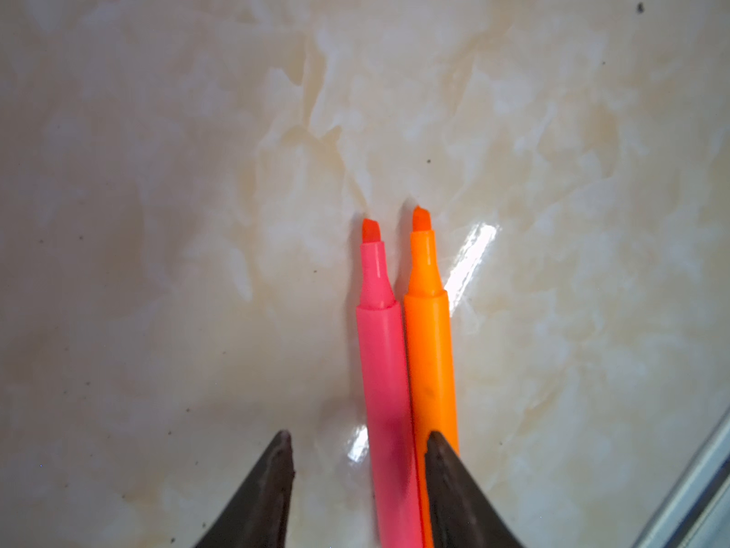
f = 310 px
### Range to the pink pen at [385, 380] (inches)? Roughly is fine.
About 4 in

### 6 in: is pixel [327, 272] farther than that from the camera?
No

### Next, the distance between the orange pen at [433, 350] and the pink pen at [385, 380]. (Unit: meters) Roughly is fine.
About 0.02 m

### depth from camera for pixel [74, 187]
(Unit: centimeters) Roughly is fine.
About 9 cm

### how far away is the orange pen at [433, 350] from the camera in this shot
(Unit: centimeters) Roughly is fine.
About 10 cm

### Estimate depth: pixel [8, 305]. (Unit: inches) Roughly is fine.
About 4 in

